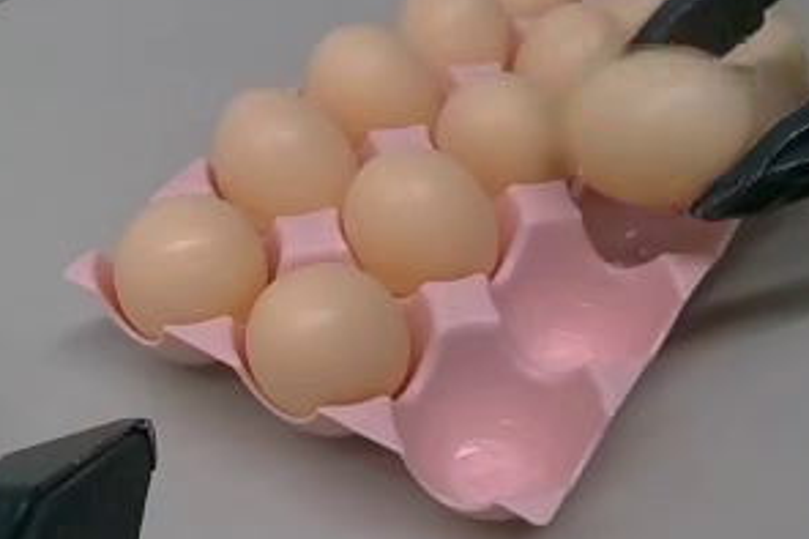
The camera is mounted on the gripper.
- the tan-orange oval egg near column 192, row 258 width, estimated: 3.6 centimetres
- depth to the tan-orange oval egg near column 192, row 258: 25.3 centimetres
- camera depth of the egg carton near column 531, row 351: 27.6 centimetres
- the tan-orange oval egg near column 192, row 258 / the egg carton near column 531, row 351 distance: 8.8 centimetres
